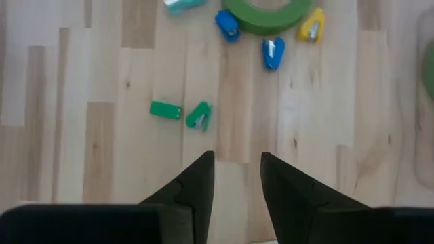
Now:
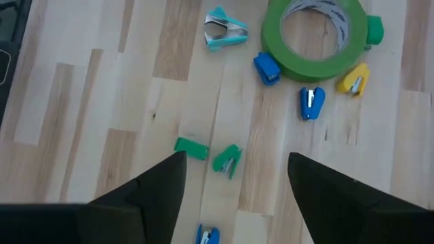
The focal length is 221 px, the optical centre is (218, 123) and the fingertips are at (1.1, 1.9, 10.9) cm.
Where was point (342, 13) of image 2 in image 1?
out of view
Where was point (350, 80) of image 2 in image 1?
[307, 26]
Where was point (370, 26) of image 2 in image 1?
out of view
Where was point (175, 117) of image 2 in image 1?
[148, 84]
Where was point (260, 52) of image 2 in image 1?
[219, 10]
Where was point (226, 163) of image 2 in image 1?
[198, 118]
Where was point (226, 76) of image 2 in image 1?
[191, 38]
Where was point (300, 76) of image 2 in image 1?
[259, 29]
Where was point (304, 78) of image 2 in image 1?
[264, 31]
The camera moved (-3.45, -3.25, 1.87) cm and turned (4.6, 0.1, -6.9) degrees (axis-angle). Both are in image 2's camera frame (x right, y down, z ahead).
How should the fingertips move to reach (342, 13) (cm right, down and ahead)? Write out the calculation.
In image 1: out of view, so can't triangulate
Depth by eye ≈ 26.1 cm
Right of the camera ≈ 14.8 cm
Down from the camera ≈ -13.2 cm
From the fingertips = (right, down, depth) − fingertips = (14.8, -13.2, 26.1) − (1.1, 1.9, 10.9) = (13.7, -15.1, 15.2) cm
Is that point where the fingertips would close? no
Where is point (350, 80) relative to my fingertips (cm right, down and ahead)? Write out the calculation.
In image 1: (307, 26)
Lens distortion: small
Without the rotation = (307, 26) rotated by (-4.6, -0.1, 6.9) degrees = (314, 57)
Disparity in x = 314 − 350 = -36 px
Pixels from centre = 314 − 218 = 96 px
Depth = (focal length × move right − pixels from centre × move ahead) / disparity = (221 × (-3.45) − 96 × 1.87) / (-36) = (-762.45 − 179.52) / (-36) = -941.97 / (-36) = 26.2 cm
Right of the camera = (x − centre x) × depth / focal length = (350 − 218) × 26.2 / 221 = 15.6 cm
Down from the camera = (y − centre y) × depth / focal length = (80 − 123) × 26.2 / 221 = -5.1 cm
From the fingertips = (right, down, depth) − fingertips = (15.6, -5.1, 26.2) − (1.1, 1.9, 10.9) = (14.5, -7.0, 15.3) cm
Is that point where the fingertips would close? no
